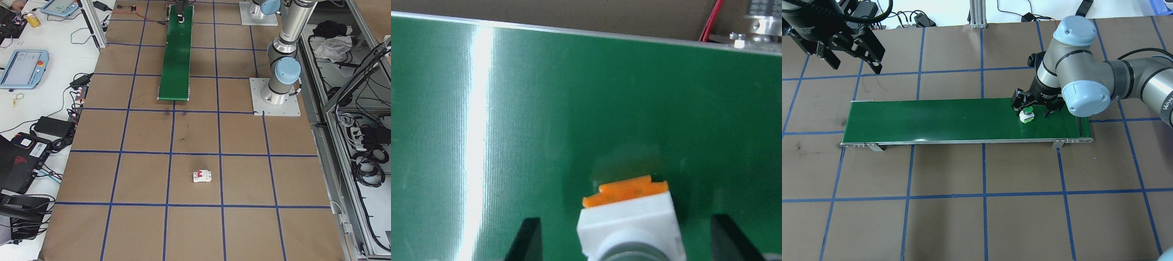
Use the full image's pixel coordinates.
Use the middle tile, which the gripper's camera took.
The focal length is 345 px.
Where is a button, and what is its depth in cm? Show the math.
Position in the image: (631, 235)
Opposite edges: (581, 245), (678, 225)
Size in the image = sqrt((678 - 581)**2 + (245 - 225)**2) = 99 px
Physical size ~ 4.1 cm
Distance from the camera = focal length * physical size / size in the image = 345 * 4.1 / 99 = 14.3 cm
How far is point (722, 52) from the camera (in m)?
0.14
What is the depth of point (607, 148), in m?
0.16
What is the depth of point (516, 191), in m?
0.17
